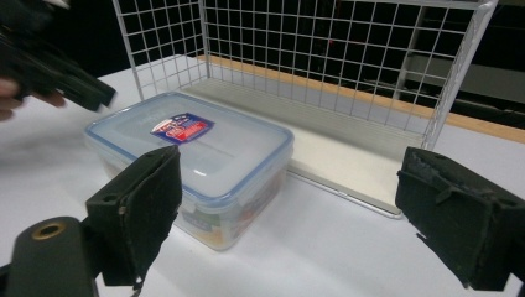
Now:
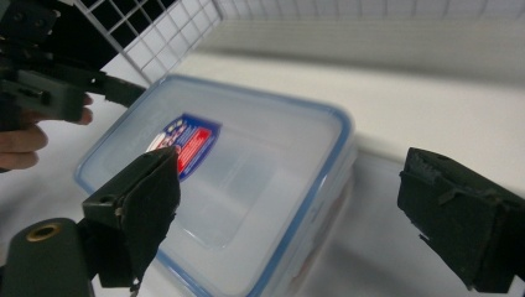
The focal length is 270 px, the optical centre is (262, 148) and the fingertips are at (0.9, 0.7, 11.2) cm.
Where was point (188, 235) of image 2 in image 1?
[187, 168]
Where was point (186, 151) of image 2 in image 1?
[189, 130]
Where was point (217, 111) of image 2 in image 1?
[211, 117]
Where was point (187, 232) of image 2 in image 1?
[185, 168]
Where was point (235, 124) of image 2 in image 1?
[223, 124]
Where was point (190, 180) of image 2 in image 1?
[191, 144]
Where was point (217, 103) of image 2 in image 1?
[212, 112]
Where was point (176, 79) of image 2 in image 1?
[180, 96]
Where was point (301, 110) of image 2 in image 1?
[265, 126]
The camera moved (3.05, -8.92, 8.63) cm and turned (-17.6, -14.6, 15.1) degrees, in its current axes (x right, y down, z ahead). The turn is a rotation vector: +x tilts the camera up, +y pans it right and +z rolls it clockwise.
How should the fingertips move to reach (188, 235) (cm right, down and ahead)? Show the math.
In image 1: (187, 168)
Lens distortion: small
Without the rotation = (187, 168) rotated by (17.6, 14.6, -15.1) degrees = (253, 95)
Parallax in y = 95 − 235 = -140 px
Pixels from centre = 95 − 148 = -53 px
Depth = (focal length × move down − pixels from centre × move ahead) ÷ parallax = (270 × (-8.92) − (-53) × 8.63) ÷ (-140) = (-2408.4 − (-457.39)) ÷ (-140) = -1951.01 ÷ (-140) = 13.9 cm
Right of the camera = (x − centre x) × depth ÷ focal length = (188 − 262) × 13.9 ÷ 270 = -3.8 cm
Down from the camera = (y − centre y) × depth ÷ focal length = (235 − 148) × 13.9 ÷ 270 = 4.5 cm
Offset = (right, down, depth) − fingertips = (-3.8, 4.5, 13.9) − (0.9, 0.7, 11.2) = (-4.7, 3.8, 2.7) cm
Between the fingers? no
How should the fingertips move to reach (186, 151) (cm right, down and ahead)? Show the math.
In image 1: (189, 130)
Lens distortion: small
Without the rotation = (189, 130) rotated by (17.6, 14.6, -15.1) degrees = (244, 57)
Parallax in y = 57 − 151 = -94 px
Pixels from centre = 57 − 148 = -91 px
Depth = (focal length × move down − pixels from centre × move ahead) ÷ parallax = (270 × (-8.92) − (-91) × 8.63) ÷ (-94) = (-2408.4 − (-785.33)) ÷ (-94) = -1623.07 ÷ (-94) = 17.3 cm
Right of the camera = (x − centre x) × depth ÷ focal length = (186 − 262) × 17.3 ÷ 270 = -4.9 cm
Down from the camera = (y − centre y) × depth ÷ focal length = (151 − 148) × 17.3 ÷ 270 = 0.2 cm
Offset = (right, down, depth) − fingertips = (-4.9, 0.2, 17.3) − (0.9, 0.7, 11.2) = (-5.8, -0.5, 6.1) cm
Between the fingers? no
